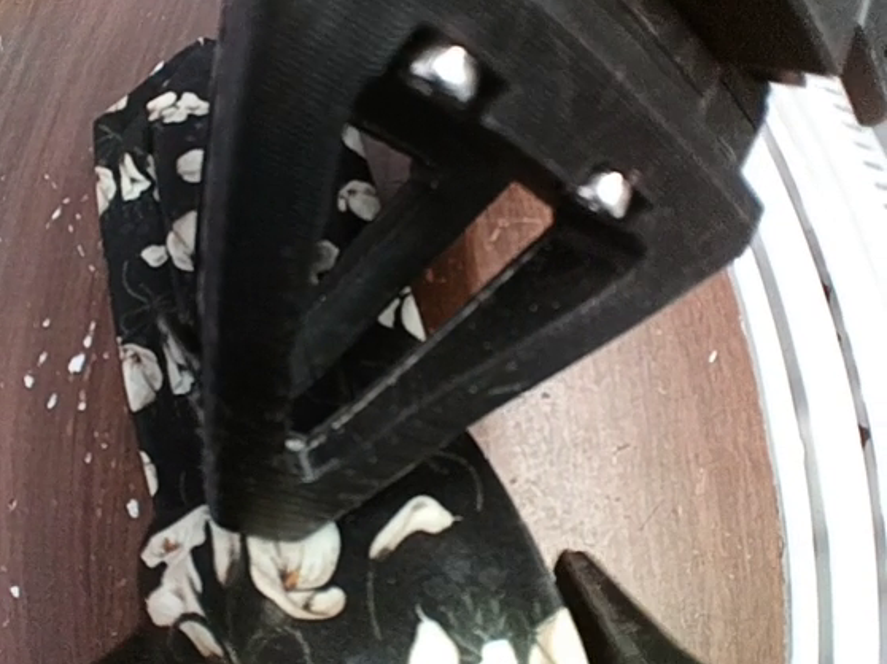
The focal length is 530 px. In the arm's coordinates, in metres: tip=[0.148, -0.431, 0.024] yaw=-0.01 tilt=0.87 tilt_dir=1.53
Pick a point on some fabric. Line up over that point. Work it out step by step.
Fabric: at (429, 582)
Going straight down, the gripper lands at: (398, 580)
Offset right in the image ≈ 0.004 m
Offset up in the image ≈ 0.002 m
Image right, in the arm's axes = (cos(yaw), sin(yaw)) = (cos(-0.01), sin(-0.01)) = (1.000, -0.010)
Image up, in the arm's axes = (-sin(yaw), cos(yaw)) = (0.010, 1.000)
Move = offset right × image right + offset up × image up = 0.004 × (1.000, -0.010) + 0.002 × (0.010, 1.000) = (0.004, 0.002) m
New position = tip + move = (0.148, -0.431) + (0.004, 0.002) = (0.152, -0.429) m
Length of the move = √(0.004² + 0.002²) = 0.004 m
Lined up to begin with (within 0.02 m)? 0.004 < 0.02, so yes
